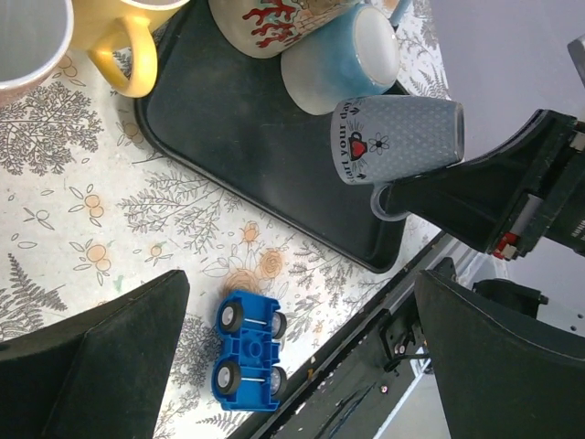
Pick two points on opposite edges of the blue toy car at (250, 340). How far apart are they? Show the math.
True size ≈ 9.5 cm
Opposite edges: (246, 411), (253, 293)
Size in pixels = √((253 − 246)² + (411 − 293)²) = 118 px
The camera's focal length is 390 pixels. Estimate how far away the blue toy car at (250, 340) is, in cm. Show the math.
Depth = focal length × true size / size in pixels = 390 × 9.5 / 118 = 31.4 cm
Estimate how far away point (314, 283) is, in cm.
42.4
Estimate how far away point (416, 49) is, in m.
0.576
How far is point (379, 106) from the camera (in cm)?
28.2
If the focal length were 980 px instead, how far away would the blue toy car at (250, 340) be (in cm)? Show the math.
Depth = focal length × true size / size in pixels = 980 × 9.5 / 118 = 78.9 cm
